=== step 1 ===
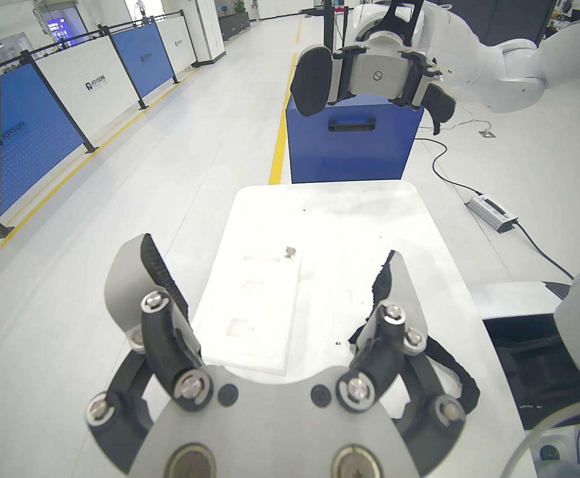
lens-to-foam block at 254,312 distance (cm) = 45.4
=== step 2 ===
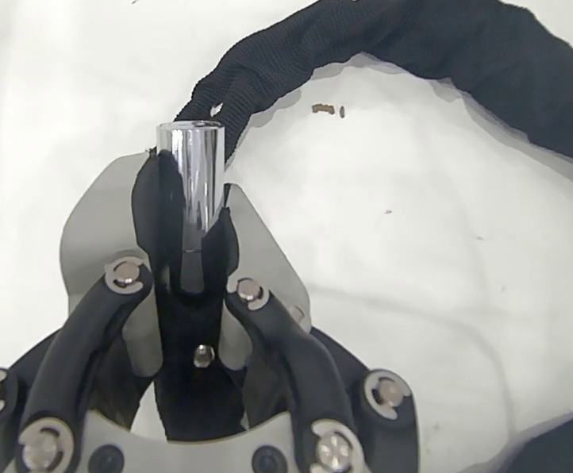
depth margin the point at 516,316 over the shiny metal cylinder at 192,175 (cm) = 4.6
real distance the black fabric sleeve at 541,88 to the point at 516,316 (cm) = 7.5
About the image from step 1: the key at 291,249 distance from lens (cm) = 54.8
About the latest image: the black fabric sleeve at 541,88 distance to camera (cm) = 13.8
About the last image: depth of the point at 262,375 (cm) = 8.3
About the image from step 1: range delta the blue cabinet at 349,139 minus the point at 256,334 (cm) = 27.9
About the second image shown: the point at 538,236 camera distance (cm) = 14.6
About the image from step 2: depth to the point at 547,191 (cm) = 14.7
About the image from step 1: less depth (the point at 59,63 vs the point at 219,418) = point at 219,418
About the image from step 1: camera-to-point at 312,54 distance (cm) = 19.2
